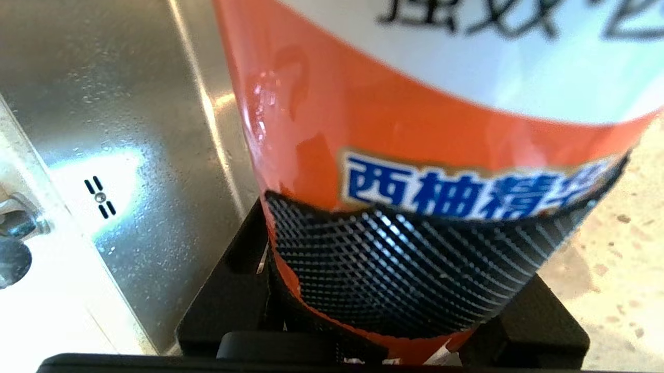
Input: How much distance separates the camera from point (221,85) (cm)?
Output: 40.8 centimetres
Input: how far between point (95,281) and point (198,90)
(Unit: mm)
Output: 259 millimetres
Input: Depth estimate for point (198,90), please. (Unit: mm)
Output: 444 millimetres
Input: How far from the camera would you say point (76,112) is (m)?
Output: 0.333 metres
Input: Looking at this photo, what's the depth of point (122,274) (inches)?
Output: 15.4 inches
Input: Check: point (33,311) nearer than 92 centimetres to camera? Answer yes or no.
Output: Yes
